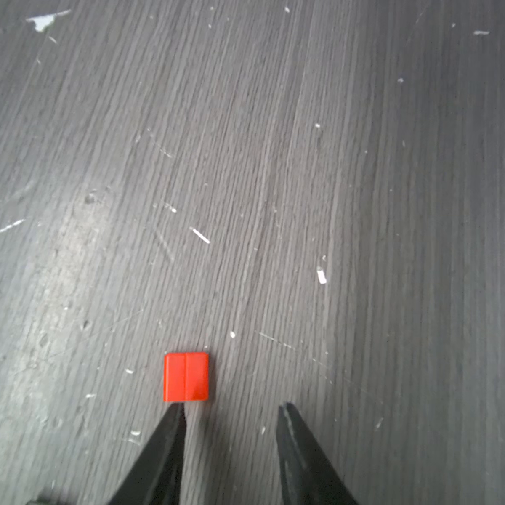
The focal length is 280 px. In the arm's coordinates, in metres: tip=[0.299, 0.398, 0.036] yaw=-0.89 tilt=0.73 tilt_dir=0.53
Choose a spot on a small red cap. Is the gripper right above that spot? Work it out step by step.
Small red cap: at (185, 377)
Spot straight below the gripper: (232, 403)
Offset right in the image ≈ -0.019 m
Offset up in the image ≈ 0.010 m
Image right, in the arm's axes = (cos(yaw), sin(yaw)) = (cos(-0.89), sin(-0.89)) = (0.629, -0.777)
Image up, in the arm's axes = (-sin(yaw), cos(yaw)) = (0.777, 0.629)
Move = offset right × image right + offset up × image up = -0.019 × (0.629, -0.777) + 0.010 × (0.777, 0.629) = (-0.004, 0.021) m
Target = tip + move = (0.299, 0.398) + (-0.004, 0.021) = (0.295, 0.419) m
Distance to move = √((-0.004)² + 0.021²) = 0.021 m
Lined up (within 0.02 m)? 0.021 ≥ 0.02, so no
